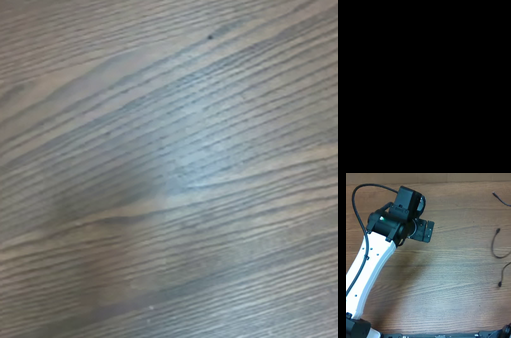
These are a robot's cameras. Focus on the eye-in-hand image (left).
- How much is the distance from the surface at (248, 160) to the surface at (46, 210)? In metres, please. Roughly is fine. Just the number.
= 0.17
- What's the z-distance of the surface at (305, 105) from the camera? In metres, please. Roughly is fine. Just the number.
= 0.34
- Find the distance between the surface at (40, 290) and the surface at (209, 294). In metres, please. Roughly is fine. Just the number.
= 0.14
- How far away from the viewer does the surface at (263, 5) sit? In metres, please. Roughly is fine. Just the number.
= 0.35
- I'd like the distance from the camera to the surface at (227, 295). In metres, please. Roughly is fine. Just the number.
= 0.34
